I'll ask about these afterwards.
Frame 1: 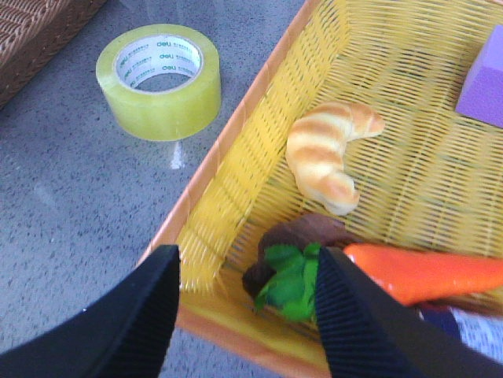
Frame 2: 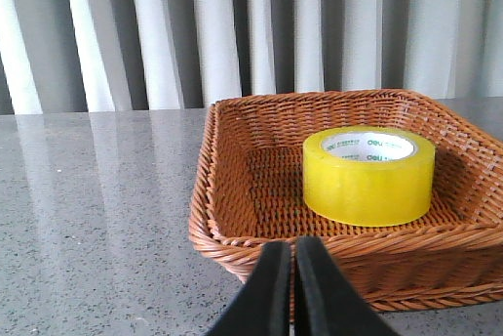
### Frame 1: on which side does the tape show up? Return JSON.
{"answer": "left"}

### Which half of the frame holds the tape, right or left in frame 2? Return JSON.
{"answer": "right"}

